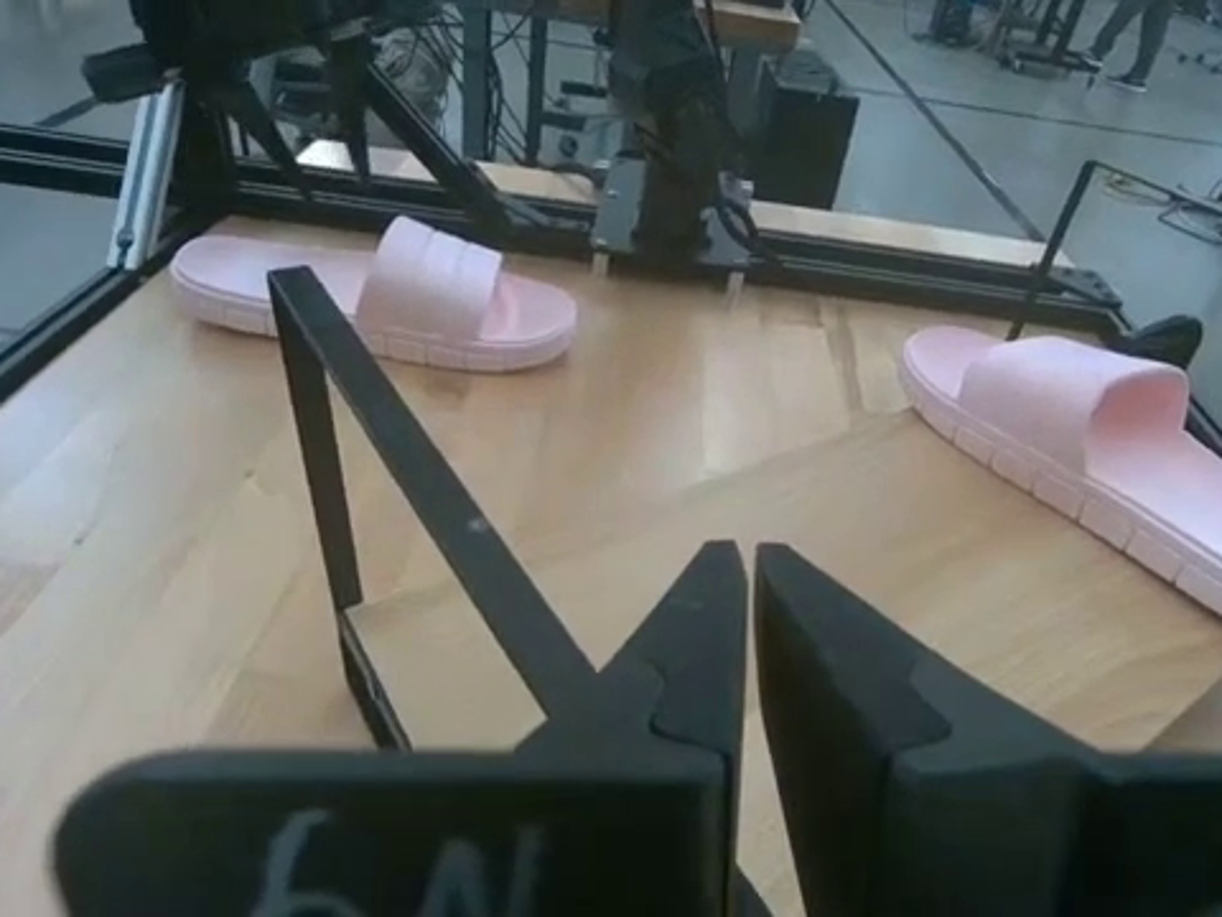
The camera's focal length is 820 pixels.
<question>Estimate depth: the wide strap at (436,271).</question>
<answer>18.9 in</answer>
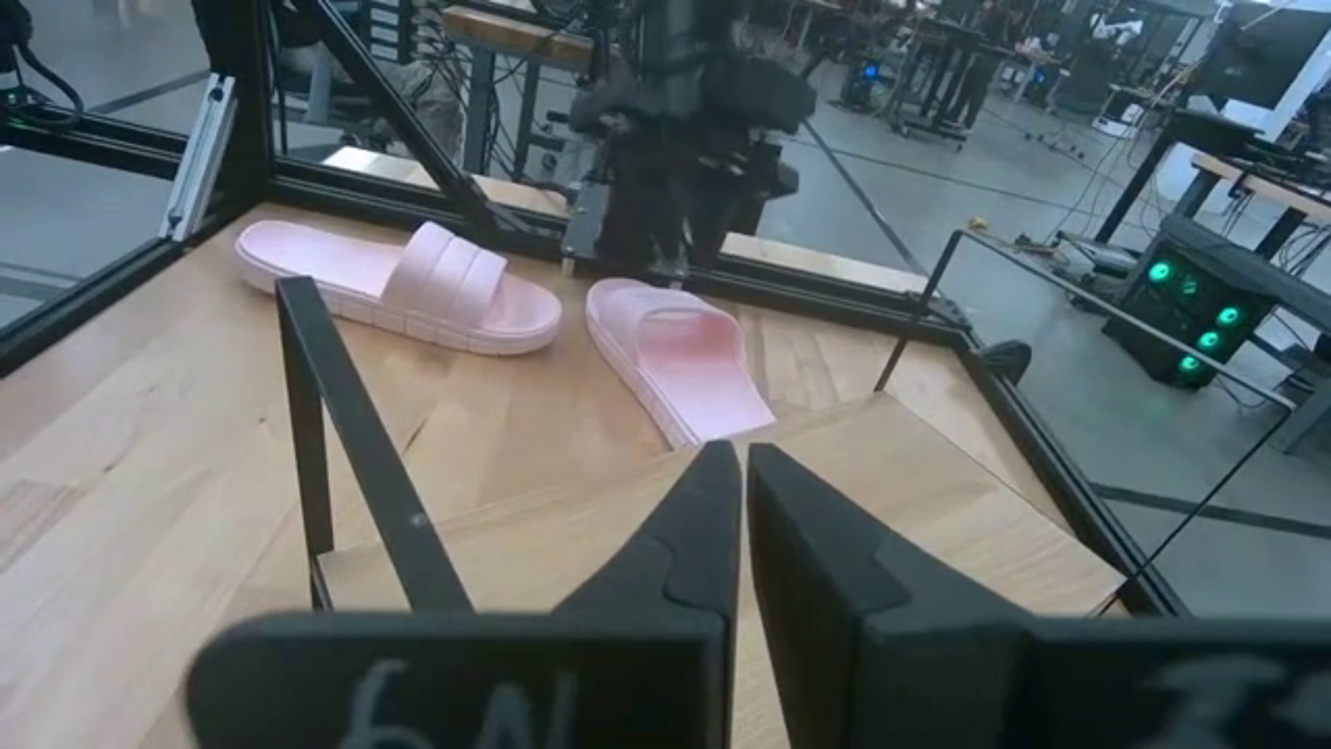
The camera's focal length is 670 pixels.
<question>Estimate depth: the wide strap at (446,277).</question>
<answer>19.1 in</answer>
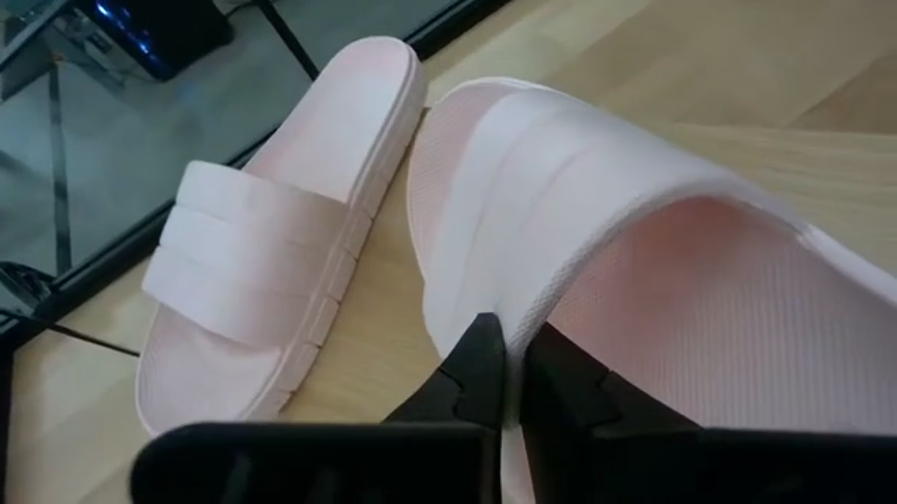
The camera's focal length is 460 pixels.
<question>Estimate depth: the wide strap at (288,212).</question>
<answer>8.5 in</answer>
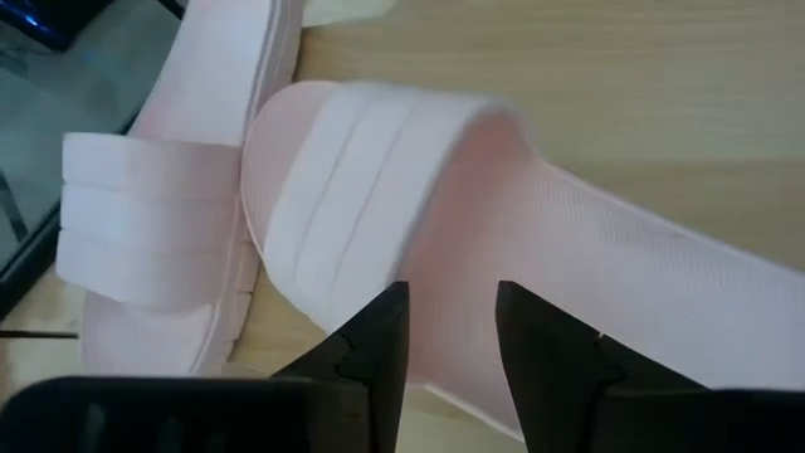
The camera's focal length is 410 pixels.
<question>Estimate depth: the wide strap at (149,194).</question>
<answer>7.3 in</answer>
